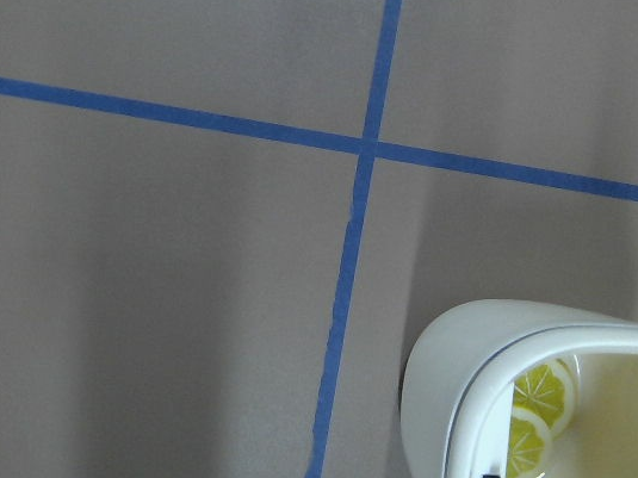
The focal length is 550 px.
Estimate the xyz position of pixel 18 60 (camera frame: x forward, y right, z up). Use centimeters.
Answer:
(33.5, -18.3, 10.9)

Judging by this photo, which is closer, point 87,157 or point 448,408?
point 448,408

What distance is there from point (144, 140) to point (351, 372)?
0.638 feet

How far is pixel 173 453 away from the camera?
346 millimetres

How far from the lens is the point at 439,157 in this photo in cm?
34.8

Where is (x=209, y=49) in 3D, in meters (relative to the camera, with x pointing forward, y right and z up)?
(0.340, -0.067, 0.116)

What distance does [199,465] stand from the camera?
1.139 feet

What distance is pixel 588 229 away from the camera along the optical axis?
1.162 ft

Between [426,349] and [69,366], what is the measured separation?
21.9 centimetres

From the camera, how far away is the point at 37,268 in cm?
33.9

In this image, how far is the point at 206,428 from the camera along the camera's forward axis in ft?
1.137

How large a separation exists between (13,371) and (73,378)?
3.7 centimetres

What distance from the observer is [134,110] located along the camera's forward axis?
338mm

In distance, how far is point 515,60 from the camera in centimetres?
34.8

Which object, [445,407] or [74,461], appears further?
[74,461]

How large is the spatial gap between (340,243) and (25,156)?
0.201 m

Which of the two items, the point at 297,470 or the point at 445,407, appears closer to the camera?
the point at 445,407

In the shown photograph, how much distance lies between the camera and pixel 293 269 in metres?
0.346

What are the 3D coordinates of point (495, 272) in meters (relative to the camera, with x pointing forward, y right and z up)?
(0.352, 0.113, -0.021)

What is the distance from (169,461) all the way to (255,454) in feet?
0.179

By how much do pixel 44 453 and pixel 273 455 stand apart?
14.4cm
